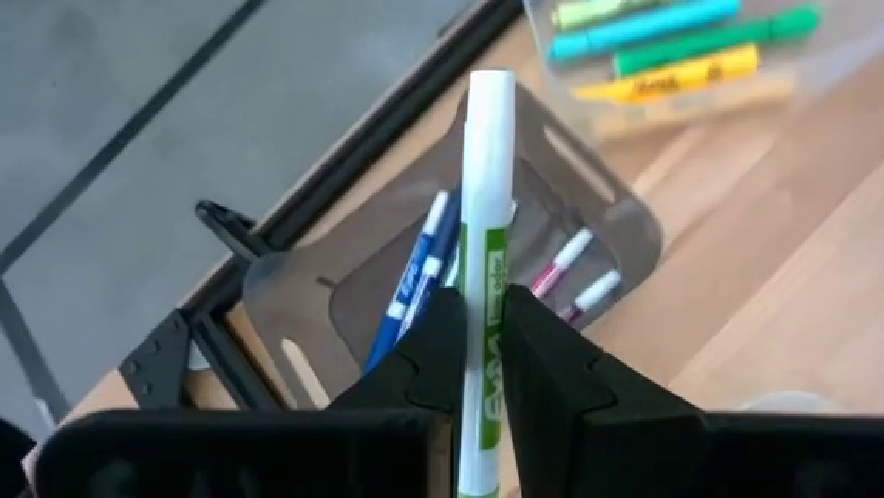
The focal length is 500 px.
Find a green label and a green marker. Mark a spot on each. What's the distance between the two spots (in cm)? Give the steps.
Green label: at (496, 260), depth ≈ 9.8 cm
Green marker: at (792, 25), depth ≈ 30.5 cm
Difference in the image plane ≈ 24.5 cm
Depth difference = 30.5 − 9.8 = 20.7 cm
Straight-line distance = √(difference in the image plane² + depth difference²) = √(24.5² + 20.7²) = 32.1 cm
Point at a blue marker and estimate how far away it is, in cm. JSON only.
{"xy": [393, 317], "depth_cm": 32.3}
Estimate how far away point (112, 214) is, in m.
1.514
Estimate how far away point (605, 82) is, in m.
0.341
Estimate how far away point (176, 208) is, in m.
1.459
